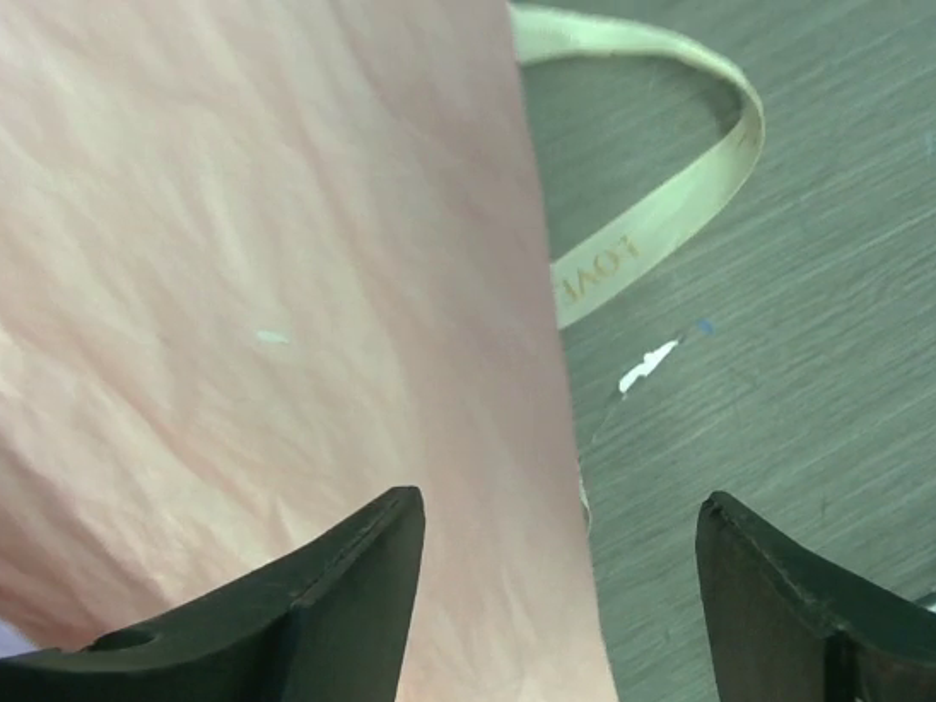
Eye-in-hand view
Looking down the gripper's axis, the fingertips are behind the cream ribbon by 18.8 cm.
